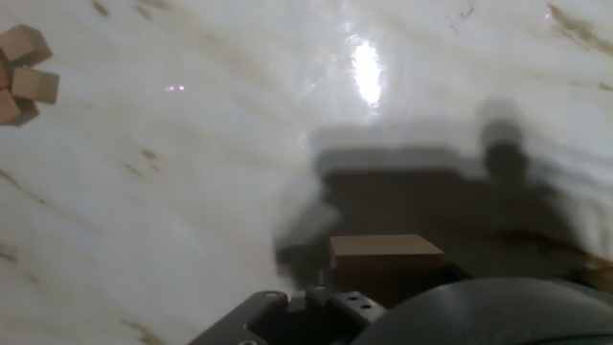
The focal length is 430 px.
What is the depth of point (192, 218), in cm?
32.4
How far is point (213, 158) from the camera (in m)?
0.32
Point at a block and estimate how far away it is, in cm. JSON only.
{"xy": [34, 82], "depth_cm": 29.9}
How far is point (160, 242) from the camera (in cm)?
32.8
